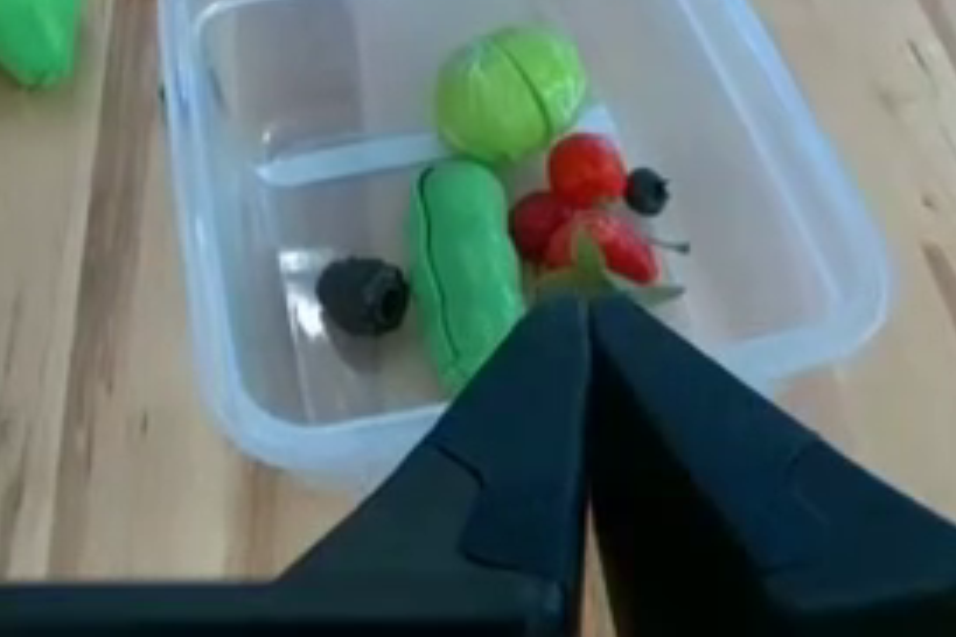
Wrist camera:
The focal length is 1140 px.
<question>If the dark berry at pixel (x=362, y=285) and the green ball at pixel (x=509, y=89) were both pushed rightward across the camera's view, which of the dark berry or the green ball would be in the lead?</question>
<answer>the green ball</answer>
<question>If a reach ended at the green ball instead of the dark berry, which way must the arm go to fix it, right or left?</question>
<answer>left</answer>
